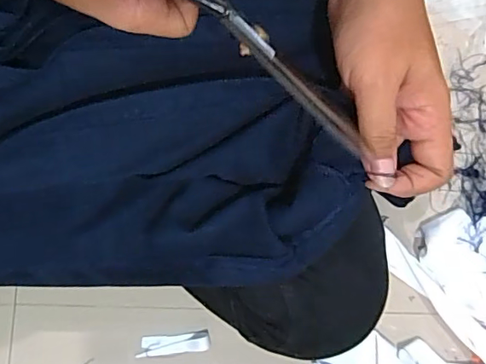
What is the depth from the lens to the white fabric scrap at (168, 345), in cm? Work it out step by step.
Edges: (136, 354), (210, 345)
Real span across the view ≈ 7.8 cm
Apparent span = √((210 − 136)² + (354 − 345)²) = 75 px
Focal length ≈ 490 px
Distance from the camera = focal length × real span / apparent span = 490 × 7.8 / 75 = 51.0 cm
